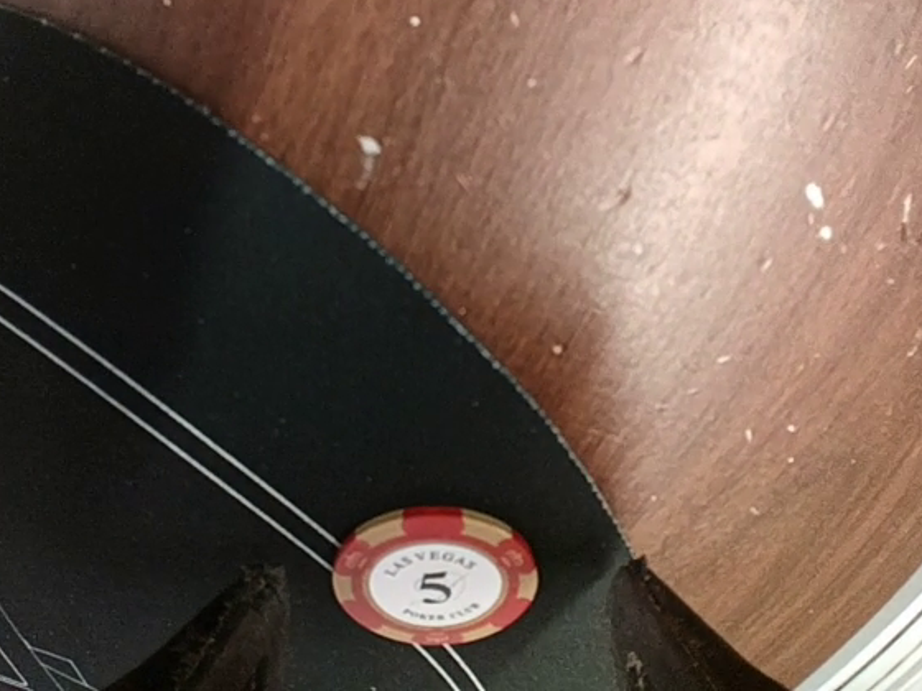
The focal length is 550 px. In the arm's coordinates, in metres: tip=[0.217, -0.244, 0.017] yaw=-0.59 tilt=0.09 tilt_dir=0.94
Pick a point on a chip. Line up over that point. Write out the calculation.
Chip: pixel (423, 575)
Where the gripper would land: (447, 581)
Offset right in the image ≈ -0.005 m
Offset up in the image ≈ 0.002 m
Image right, in the arm's axes = (cos(yaw), sin(yaw)) = (cos(-0.59), sin(-0.59)) = (0.831, -0.556)
Image up, in the arm's axes = (-sin(yaw), cos(yaw)) = (0.556, 0.831)
Move = offset right * image right + offset up * image up = -0.005 * (0.831, -0.556) + 0.002 * (0.556, 0.831) = (-0.003, 0.004) m
Target = tip + move = (0.217, -0.244) + (-0.003, 0.004) = (0.214, -0.240) m
Length of the move = sqrt((-0.003)^2 + 0.004^2) = 0.005 m
Lined up to begin with (within 0.02 m)? 0.005 < 0.02, so yes
